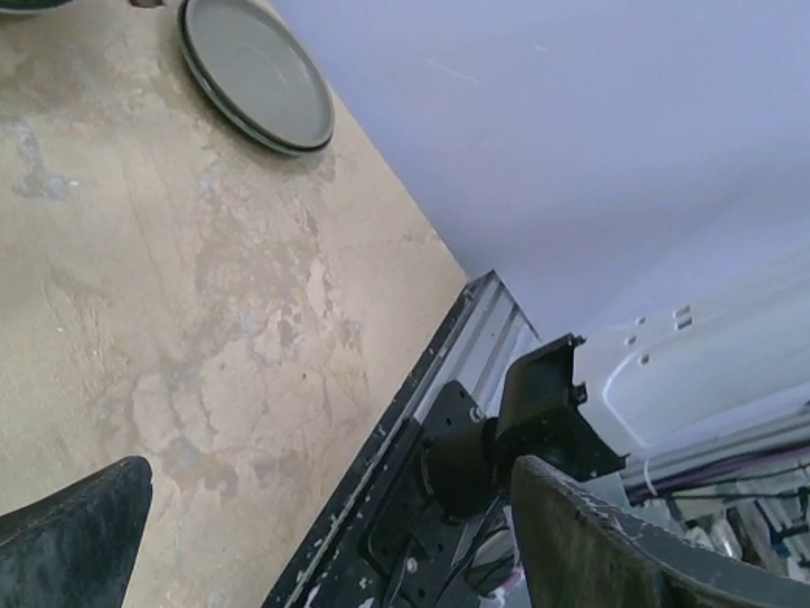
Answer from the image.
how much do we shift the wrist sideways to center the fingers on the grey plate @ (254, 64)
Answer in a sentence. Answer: The lateral shift required before the jaws line up with the grey plate @ (254, 64) is 3.1 inches left.
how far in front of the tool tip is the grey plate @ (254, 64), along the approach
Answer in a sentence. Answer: The forward offset of the grey plate @ (254, 64) from the gripper's fingertips along the approach axis is 16.9 inches.
